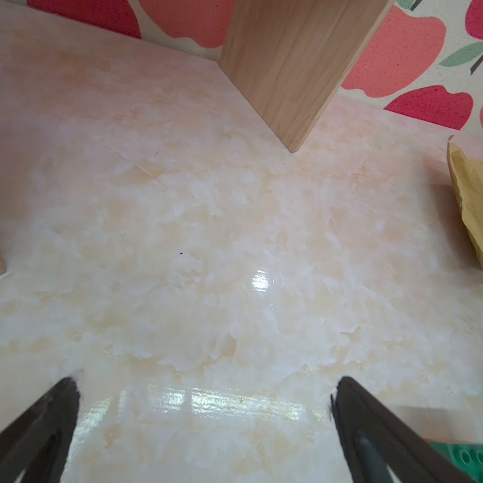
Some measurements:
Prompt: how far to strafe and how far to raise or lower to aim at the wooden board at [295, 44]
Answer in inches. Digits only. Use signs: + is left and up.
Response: [-4.2, 5.3]

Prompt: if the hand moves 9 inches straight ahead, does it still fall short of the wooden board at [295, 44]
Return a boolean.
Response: True

